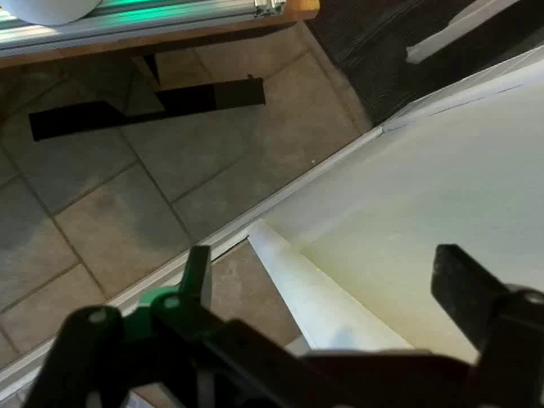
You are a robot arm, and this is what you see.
depth reading for the point at 525,39 ... 1.3 m
estimated 3D distance, the point at 30,214 to the point at 399,86 ... 1.2 m
the point at 433,29 camera depth ... 1.3 m
straight-line distance the point at 525,39 to the point at 421,58 ... 0.3 m
estimated depth of the point at 373,385 ... 0.1 m
the point at 421,58 camera distance ... 1.3 m
the point at 30,214 camera depth ... 1.2 m
the point at 399,86 range from camera ... 1.3 m
